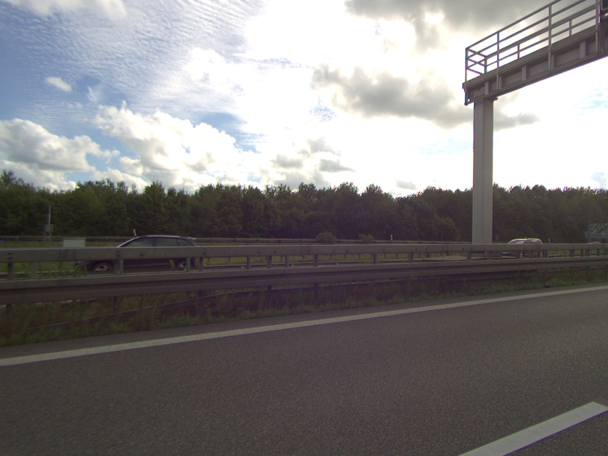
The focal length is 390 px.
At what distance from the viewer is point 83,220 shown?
4964 centimetres

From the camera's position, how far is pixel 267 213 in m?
56.2

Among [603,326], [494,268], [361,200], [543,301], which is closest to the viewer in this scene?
[603,326]

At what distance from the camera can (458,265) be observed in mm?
9706

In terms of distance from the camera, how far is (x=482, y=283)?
35.3ft

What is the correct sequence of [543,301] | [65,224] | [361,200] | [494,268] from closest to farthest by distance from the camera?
[543,301], [494,268], [65,224], [361,200]

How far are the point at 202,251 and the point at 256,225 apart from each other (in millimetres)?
49068

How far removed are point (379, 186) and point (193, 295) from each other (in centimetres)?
5858

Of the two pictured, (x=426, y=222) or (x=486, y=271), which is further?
(x=426, y=222)

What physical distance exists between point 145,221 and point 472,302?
47301 millimetres

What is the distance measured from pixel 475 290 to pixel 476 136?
4824 mm

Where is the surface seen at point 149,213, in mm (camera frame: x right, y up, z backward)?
(-19245, 1751, -49683)

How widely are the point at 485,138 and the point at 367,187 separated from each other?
51.9m

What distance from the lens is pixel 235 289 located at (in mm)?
7361

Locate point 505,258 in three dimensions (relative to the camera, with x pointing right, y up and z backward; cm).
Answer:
(561, -82, -1042)

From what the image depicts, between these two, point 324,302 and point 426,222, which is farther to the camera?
point 426,222

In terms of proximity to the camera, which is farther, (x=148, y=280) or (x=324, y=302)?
(x=324, y=302)

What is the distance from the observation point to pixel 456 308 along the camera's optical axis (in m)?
7.20

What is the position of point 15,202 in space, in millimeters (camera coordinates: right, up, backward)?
(-33282, 2800, -47185)

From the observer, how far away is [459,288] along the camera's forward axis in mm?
9469

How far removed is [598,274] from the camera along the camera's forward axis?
12611 mm

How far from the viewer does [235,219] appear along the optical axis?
52.7m

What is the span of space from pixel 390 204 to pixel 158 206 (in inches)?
1352
